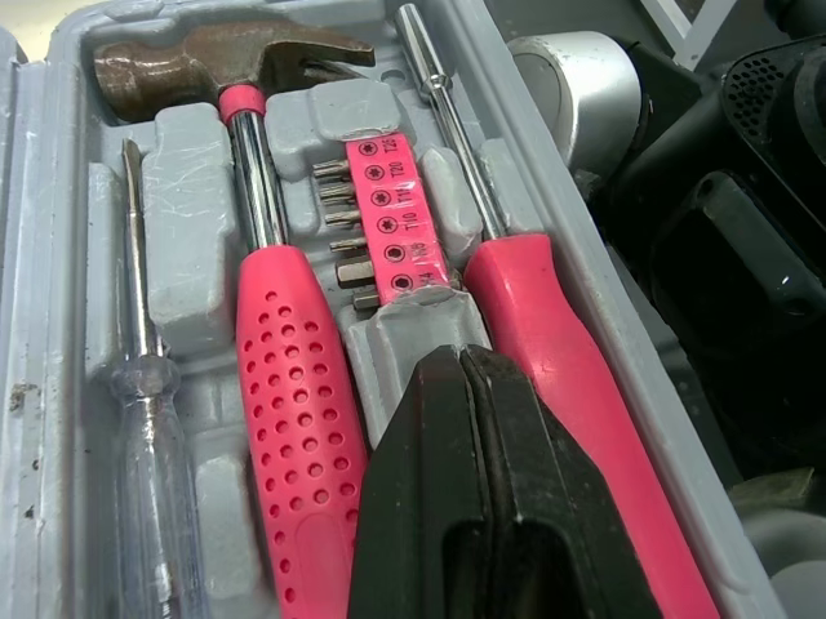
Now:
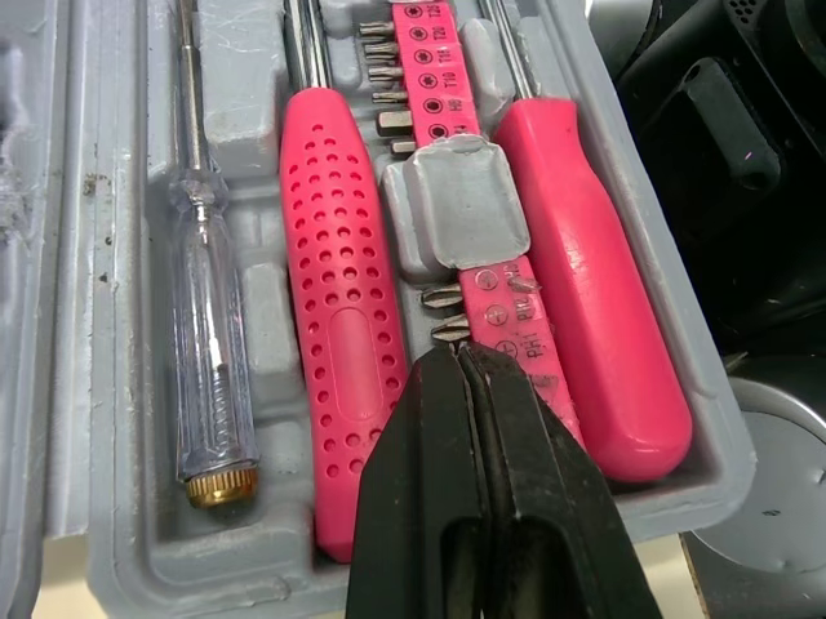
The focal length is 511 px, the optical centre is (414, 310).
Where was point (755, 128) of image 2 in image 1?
[788, 249]
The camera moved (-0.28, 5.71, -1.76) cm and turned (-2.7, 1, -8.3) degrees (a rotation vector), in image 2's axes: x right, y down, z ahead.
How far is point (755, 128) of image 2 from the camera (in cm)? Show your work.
In image 1: (788, 249)
Lens distortion: small
Without the rotation = (788, 249) rotated by (2.7, -1, 8.3) degrees = (783, 279)
Parallax in y = 279 − 128 = 151 px
Pixels from centre = 279 − 310 = -31 px
Depth = (focal length × move down − pixels from centre × move ahead) ÷ parallax = (511 × 5.71 − (-31) × (-1.76)) ÷ 151 = (2917.81 − 54.56) ÷ 151 = 2863.25 ÷ 151 = 19.0 cm
